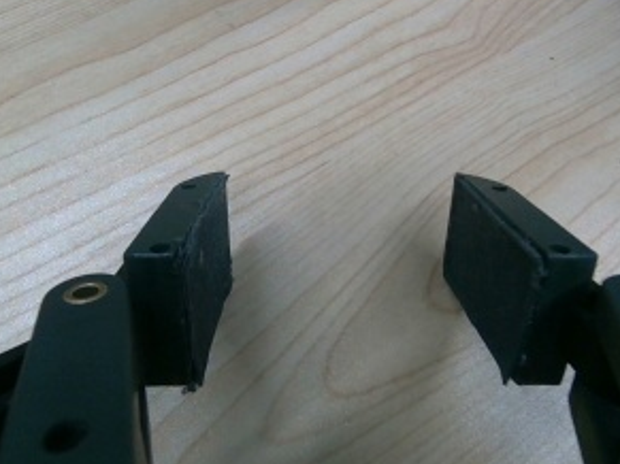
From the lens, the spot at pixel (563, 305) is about 6.8 cm away.
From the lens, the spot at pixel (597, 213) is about 11.7 cm away.
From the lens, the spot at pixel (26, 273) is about 10.7 cm away.
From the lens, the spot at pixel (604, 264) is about 11.1 cm away.
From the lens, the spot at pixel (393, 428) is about 9.5 cm away.
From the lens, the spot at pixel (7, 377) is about 6.6 cm away.
